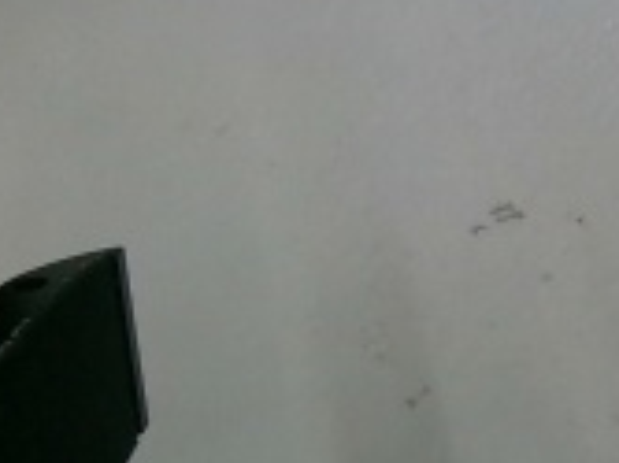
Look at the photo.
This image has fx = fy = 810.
### What distance separates the spot at pixel (494, 294) from the spot at pixel (335, 194) (inches)? No need to be exact. Leave out the unit.
2

### For this image, determine the depth of the spot at pixel (253, 231). Measure in inches. No need to be exact. Leave out the unit.
9

### Estimate the camera's range to the spot at pixel (494, 294). Measure in inches. No need to be exact. Leave out the unit.
9

